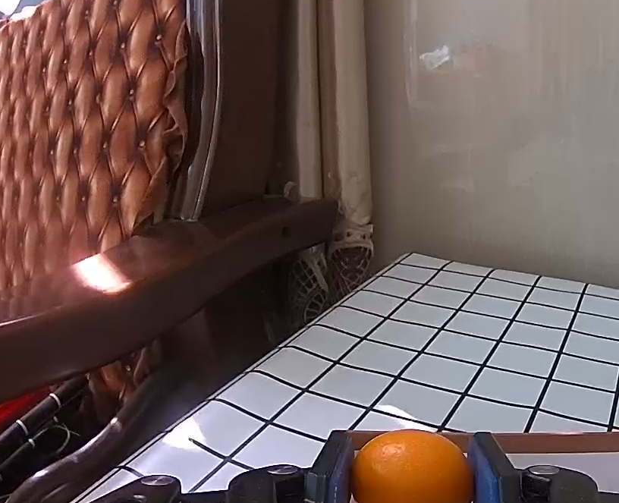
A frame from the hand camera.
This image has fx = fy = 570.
How far is the point at (400, 403) from where the picture was taken?
A) 13 inches
B) 7 inches
C) 48 inches
D) 25 inches
-> A)
The orange seen at (410, 497) is how far from the tabletop seen at (564, 332)?
A) 13 inches
B) 26 inches
-> A)
What's the distance from my viewpoint to the orange seen at (410, 497)?
A) 22 inches
B) 10 inches
C) 5 inches
-> C)
Can you tell how far the point at (48, 315) is from the camera?
A) 13 inches
B) 52 inches
C) 26 inches
-> A)
Is the tabletop seen at (564, 332) farther from the camera than the point at (235, 10), or is it the other way around?
A) the tabletop seen at (564, 332)
B) the point at (235, 10)
-> B)
